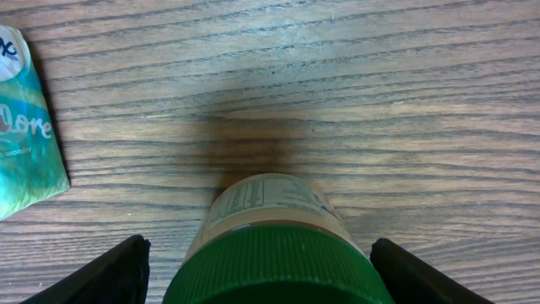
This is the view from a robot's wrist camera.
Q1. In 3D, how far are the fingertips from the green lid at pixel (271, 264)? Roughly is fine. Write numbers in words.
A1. three centimetres

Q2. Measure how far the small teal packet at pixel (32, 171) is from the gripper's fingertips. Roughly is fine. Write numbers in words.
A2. ten centimetres

